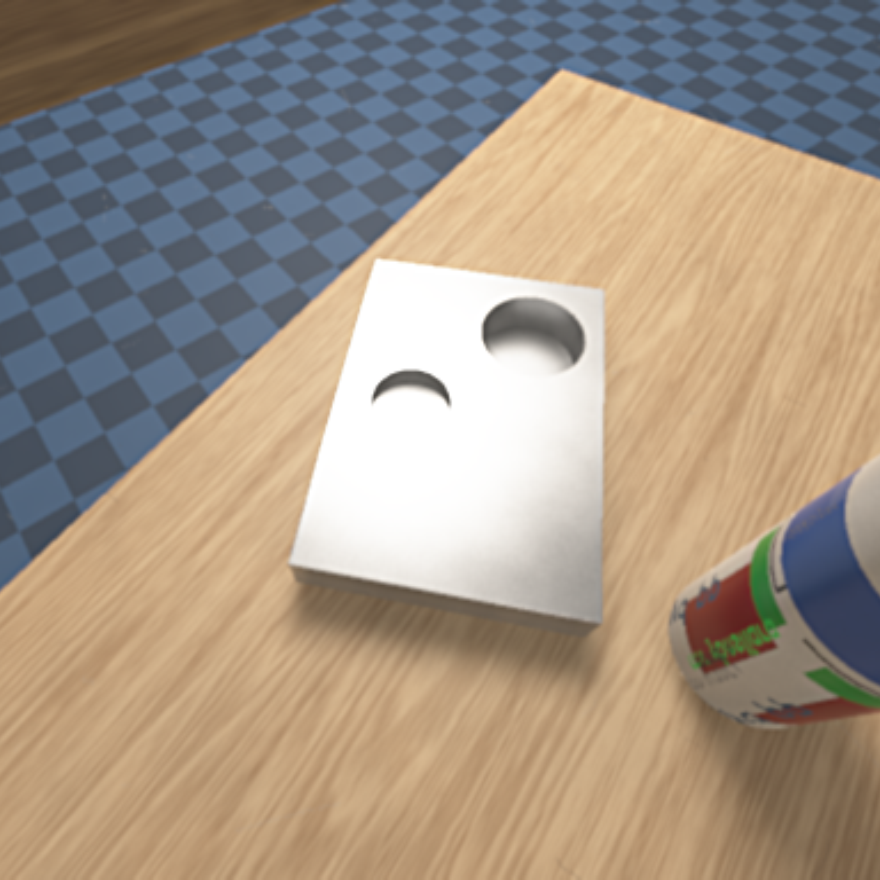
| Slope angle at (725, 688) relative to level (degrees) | 90 degrees |
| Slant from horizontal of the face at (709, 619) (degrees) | 90 degrees |
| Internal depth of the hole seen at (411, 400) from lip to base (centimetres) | 1.2 cm |
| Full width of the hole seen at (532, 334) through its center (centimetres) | 4.7 cm |
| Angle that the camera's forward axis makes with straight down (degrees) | 31 degrees |
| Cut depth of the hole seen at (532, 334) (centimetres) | 2.1 cm |
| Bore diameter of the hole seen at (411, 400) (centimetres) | 3.4 cm |
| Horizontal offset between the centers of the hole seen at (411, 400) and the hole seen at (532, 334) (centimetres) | 6.5 cm |
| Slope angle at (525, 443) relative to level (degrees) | 0 degrees |
